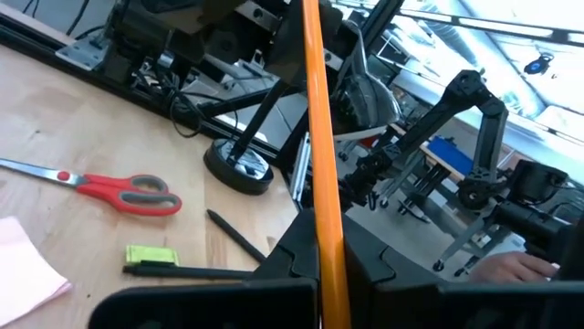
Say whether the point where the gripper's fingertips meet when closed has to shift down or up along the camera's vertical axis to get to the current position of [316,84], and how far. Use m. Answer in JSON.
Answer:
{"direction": "up", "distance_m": 0.050}

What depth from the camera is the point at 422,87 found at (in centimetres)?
483.7

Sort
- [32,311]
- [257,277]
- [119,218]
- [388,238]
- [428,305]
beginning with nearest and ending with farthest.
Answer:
[428,305]
[257,277]
[32,311]
[119,218]
[388,238]

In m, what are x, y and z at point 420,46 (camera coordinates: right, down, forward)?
(2.069, -1.995, 4.823)

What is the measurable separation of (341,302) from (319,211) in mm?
25

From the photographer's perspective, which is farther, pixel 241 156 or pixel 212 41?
pixel 241 156

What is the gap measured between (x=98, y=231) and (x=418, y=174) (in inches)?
159.61

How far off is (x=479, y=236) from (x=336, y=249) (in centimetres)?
385.6

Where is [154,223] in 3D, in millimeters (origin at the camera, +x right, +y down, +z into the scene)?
(-151, 60, 318)

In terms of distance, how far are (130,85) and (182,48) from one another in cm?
28.4

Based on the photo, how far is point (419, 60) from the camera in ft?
15.87

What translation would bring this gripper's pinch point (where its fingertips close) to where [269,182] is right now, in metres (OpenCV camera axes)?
(-0.053, 0.006, 0.406)

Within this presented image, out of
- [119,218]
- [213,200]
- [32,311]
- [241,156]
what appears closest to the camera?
[32,311]

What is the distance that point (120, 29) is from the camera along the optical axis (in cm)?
46.8

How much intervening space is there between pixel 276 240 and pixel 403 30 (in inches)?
210.60

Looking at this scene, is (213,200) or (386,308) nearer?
(386,308)

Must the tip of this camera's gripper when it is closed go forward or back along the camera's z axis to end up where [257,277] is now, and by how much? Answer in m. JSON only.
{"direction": "back", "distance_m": 0.048}

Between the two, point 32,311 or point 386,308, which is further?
point 32,311

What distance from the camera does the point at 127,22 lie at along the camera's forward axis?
45.9 cm

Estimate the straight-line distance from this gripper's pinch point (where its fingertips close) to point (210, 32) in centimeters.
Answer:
16.1

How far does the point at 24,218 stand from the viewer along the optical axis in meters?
0.24

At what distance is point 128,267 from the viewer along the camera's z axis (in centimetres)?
25.2

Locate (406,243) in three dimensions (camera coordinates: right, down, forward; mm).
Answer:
(1269, 857, 3332)

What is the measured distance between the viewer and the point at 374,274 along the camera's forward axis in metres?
0.06

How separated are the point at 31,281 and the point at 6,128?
19.6 cm

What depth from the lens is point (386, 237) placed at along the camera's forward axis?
3.13 meters

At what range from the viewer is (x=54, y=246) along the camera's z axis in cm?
23.6
